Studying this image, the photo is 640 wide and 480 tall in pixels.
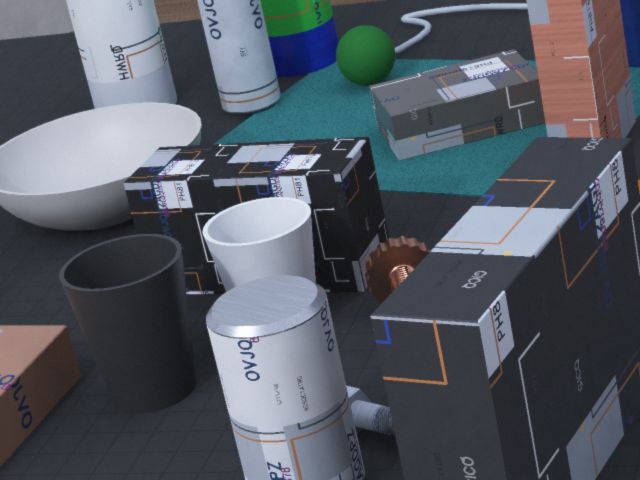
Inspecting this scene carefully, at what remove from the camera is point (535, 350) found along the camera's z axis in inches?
35.72

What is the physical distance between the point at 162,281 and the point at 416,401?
10.76 inches

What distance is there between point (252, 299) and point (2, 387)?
0.227 meters

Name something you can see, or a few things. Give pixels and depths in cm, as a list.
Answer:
- cup (135, 318): 111.6 cm
- box (458, 104): 143.7 cm

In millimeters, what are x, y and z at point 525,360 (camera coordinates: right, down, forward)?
(101, 59, 897)

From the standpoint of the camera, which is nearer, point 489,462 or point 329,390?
point 489,462

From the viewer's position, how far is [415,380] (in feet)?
2.897

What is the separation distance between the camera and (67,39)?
6.362 feet

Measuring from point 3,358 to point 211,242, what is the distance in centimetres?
15.2

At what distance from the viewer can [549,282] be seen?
0.919 metres

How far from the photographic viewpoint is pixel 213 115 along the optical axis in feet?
5.356

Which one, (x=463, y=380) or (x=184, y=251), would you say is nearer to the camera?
(x=463, y=380)

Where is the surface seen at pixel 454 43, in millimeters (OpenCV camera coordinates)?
(123, -180, 1682)

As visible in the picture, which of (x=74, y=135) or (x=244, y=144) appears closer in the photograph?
(x=244, y=144)

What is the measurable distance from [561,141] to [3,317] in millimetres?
486

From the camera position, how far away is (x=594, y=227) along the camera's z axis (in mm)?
968

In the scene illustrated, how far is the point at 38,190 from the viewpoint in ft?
4.934

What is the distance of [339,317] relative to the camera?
1221mm
